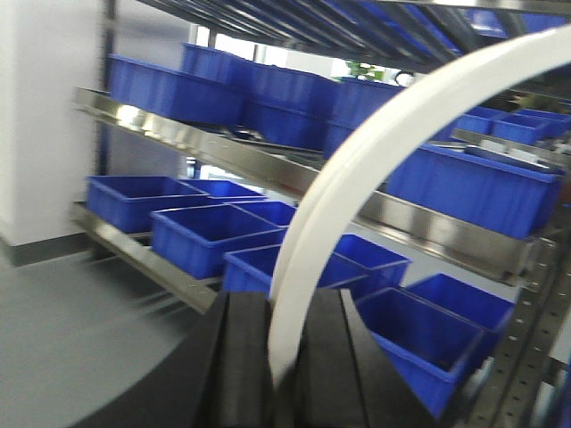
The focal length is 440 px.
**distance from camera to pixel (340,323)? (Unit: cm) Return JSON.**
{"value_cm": 9.7}

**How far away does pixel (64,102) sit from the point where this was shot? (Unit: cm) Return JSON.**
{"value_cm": 200.0}

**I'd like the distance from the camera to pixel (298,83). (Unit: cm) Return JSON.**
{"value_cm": 184.0}

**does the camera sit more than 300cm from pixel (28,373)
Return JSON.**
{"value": false}

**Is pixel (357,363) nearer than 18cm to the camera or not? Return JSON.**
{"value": true}

